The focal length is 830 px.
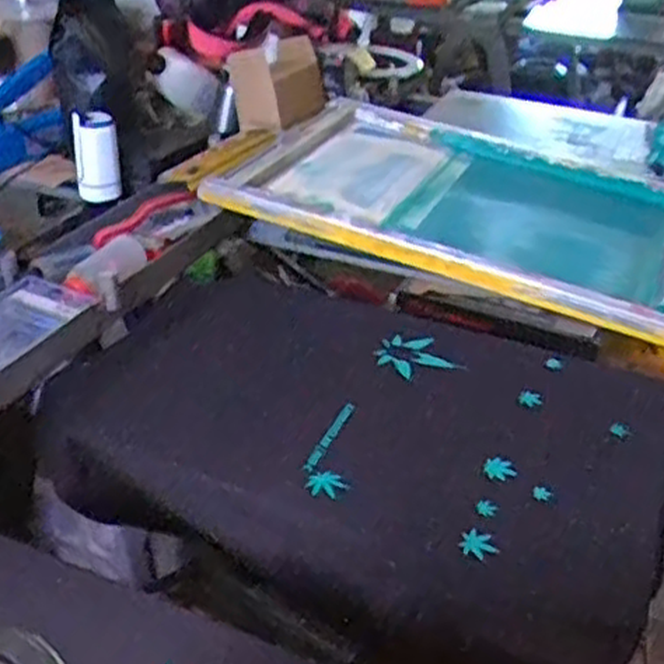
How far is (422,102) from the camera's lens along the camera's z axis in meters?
2.069

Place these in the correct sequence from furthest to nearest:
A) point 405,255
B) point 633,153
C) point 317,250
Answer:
point 633,153, point 317,250, point 405,255

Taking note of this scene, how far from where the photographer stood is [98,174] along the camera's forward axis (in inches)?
53.21

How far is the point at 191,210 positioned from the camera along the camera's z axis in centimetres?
137.0

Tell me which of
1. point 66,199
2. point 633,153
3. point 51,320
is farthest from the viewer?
point 633,153

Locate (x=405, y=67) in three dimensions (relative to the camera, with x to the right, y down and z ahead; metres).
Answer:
(0.180, -0.645, 2.033)

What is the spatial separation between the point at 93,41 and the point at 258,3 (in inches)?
17.47

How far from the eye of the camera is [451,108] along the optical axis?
2.074 m

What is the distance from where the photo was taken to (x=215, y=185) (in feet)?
4.177

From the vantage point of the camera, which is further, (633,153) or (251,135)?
(633,153)

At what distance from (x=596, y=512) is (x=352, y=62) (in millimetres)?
1023

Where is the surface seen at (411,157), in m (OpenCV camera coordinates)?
(0.144, -0.317, 1.510)

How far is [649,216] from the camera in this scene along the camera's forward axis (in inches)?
56.75

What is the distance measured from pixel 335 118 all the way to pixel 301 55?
27.0cm

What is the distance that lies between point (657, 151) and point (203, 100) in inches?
37.68

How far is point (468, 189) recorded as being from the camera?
1.490m

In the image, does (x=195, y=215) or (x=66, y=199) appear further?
(x=66, y=199)

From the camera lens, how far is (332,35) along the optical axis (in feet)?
5.853

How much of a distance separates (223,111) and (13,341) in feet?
2.643

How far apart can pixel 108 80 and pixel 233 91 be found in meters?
0.250

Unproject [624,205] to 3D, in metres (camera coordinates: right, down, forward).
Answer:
(0.531, -0.230, 1.509)

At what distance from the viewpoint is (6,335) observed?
1.042 meters

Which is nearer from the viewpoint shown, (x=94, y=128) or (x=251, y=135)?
(x=94, y=128)
